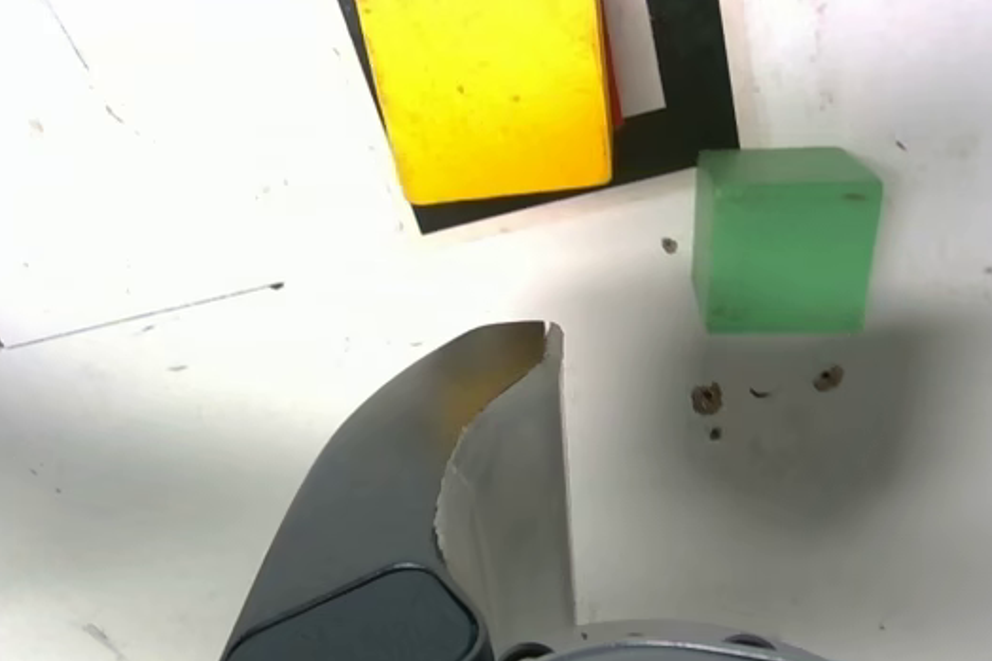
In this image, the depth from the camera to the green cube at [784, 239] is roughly 18.0 cm.
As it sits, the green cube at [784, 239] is 4.2 cm tall.
